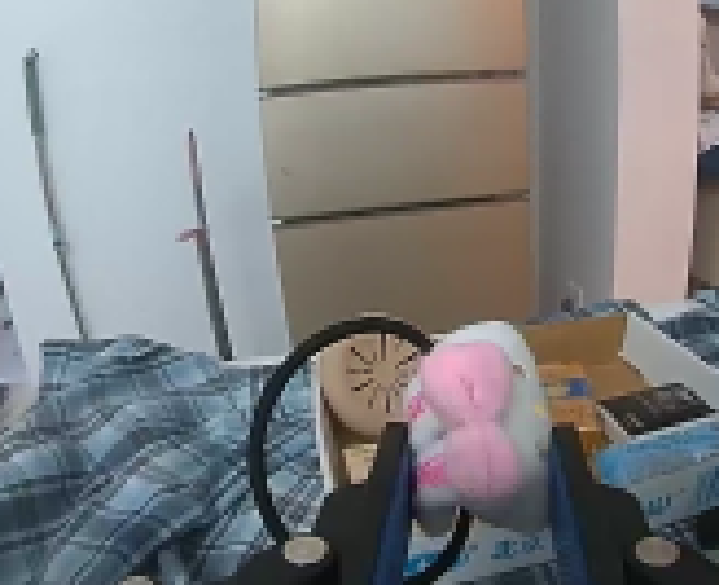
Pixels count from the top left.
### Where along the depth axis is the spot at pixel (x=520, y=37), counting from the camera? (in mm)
1016 mm

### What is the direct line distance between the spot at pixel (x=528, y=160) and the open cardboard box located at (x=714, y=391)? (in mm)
864 mm

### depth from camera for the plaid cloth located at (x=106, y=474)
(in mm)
308 mm

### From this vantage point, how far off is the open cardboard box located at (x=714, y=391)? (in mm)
304 mm

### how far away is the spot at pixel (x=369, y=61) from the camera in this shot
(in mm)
1008 mm

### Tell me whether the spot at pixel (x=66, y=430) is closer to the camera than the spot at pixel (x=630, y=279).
Yes

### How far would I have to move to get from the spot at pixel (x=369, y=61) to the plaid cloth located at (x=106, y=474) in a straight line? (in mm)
890 mm

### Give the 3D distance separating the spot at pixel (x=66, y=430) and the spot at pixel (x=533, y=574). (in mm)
298 mm

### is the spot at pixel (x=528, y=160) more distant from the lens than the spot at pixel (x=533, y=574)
Yes

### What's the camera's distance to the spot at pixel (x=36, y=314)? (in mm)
1604 mm

